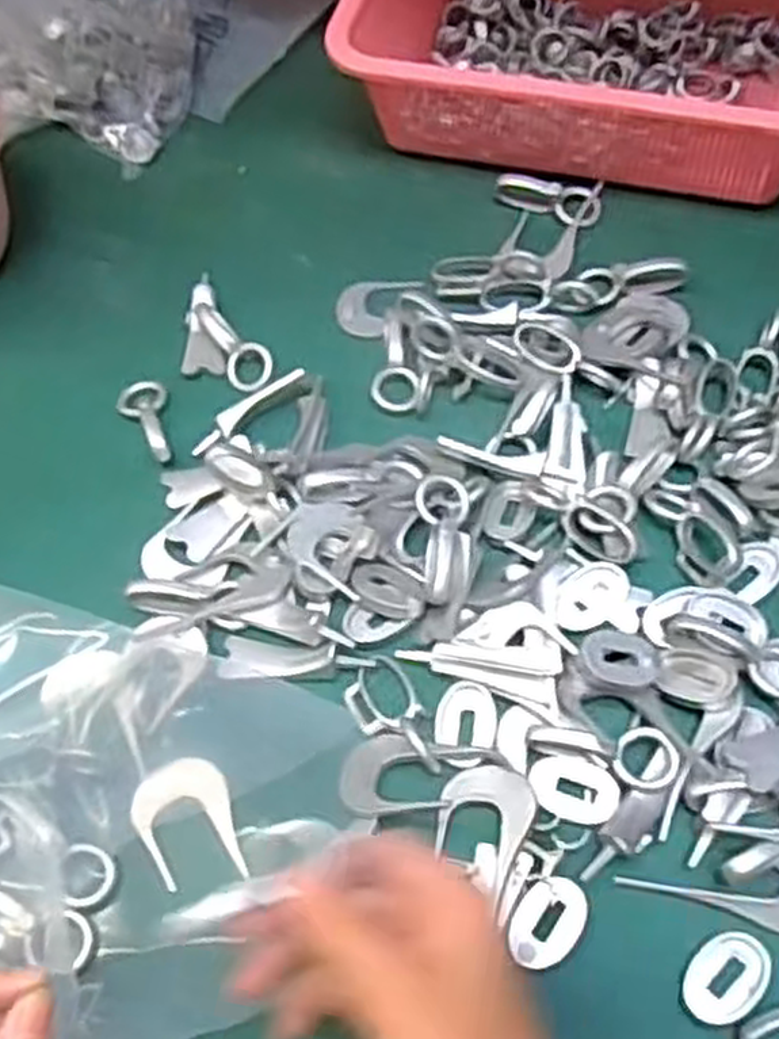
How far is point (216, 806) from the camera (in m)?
0.444
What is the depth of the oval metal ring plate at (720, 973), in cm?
39.7
